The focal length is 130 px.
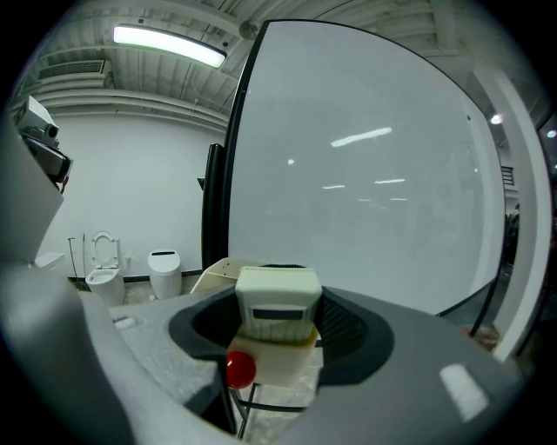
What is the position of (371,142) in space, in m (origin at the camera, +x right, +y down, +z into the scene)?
(0.133, -0.117, 0.151)

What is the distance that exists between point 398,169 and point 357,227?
11.5 centimetres

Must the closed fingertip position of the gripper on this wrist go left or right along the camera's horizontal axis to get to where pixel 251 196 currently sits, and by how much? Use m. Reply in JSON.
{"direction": "left", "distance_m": 0.031}

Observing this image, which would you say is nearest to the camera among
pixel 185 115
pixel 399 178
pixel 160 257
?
pixel 399 178

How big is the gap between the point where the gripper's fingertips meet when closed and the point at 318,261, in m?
0.08

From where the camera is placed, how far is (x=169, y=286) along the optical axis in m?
1.11

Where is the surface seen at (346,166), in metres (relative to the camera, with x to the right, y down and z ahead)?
(0.089, -0.074, 0.155)

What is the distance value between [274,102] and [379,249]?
10.45 inches

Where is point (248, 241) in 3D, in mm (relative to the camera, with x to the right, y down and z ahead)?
(-41, 25, 168)

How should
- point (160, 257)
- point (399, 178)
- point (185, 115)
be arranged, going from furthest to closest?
point (185, 115), point (160, 257), point (399, 178)

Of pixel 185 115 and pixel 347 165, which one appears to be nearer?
pixel 347 165

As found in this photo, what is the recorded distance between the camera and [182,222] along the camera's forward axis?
180.7cm

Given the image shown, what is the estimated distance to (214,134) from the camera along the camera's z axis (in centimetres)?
200.4

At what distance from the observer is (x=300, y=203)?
161 mm

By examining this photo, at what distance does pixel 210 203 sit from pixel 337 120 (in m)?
0.22

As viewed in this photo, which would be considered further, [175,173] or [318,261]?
[175,173]

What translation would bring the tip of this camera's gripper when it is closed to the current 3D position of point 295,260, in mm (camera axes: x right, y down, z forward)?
(27, -4, 57)

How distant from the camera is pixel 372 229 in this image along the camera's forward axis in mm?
155

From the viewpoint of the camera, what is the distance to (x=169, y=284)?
1.11 meters

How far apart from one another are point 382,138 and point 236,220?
0.815 feet

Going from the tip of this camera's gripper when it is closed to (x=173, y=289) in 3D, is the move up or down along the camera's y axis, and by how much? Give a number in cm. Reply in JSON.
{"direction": "down", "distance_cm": 72.5}

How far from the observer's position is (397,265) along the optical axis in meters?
0.15

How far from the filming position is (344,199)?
0.16m

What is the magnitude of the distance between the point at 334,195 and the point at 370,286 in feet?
0.46

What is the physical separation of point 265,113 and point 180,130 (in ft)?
8.41

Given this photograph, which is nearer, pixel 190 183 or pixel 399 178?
pixel 399 178

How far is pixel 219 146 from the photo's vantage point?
0.17 metres
